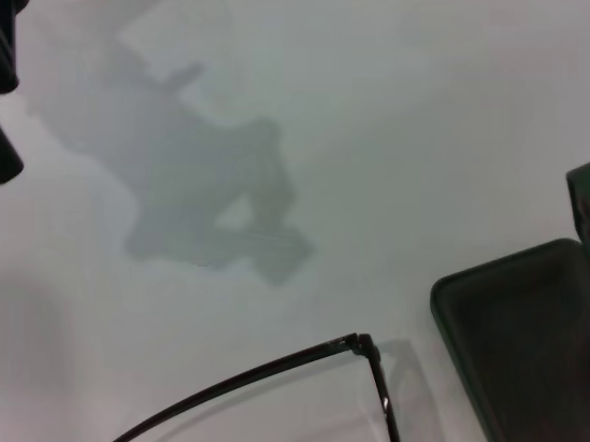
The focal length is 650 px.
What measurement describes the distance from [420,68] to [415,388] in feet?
0.541

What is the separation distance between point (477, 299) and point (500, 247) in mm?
28

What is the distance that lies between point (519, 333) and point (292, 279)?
99 millimetres

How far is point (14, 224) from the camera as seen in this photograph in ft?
1.096

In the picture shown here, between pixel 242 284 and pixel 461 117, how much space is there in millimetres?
136

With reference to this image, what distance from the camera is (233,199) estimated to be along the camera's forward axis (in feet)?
1.045

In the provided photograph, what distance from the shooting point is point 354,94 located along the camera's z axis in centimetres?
33.8

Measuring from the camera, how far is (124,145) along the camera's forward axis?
0.345 metres

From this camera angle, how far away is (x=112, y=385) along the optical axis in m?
0.287

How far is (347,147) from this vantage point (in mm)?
323

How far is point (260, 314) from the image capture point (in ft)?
0.952

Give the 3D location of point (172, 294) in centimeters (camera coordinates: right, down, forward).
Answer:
(-5.7, 3.4, 30.2)

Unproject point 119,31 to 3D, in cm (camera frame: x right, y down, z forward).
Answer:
(-10.3, -11.1, 38.4)

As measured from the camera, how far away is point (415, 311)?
0.283 m

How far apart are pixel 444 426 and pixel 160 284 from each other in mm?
140

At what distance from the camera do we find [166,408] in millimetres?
280

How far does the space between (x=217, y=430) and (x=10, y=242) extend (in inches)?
5.74

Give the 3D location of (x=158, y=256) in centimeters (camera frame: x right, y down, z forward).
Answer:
(-6.6, 1.7, 31.3)
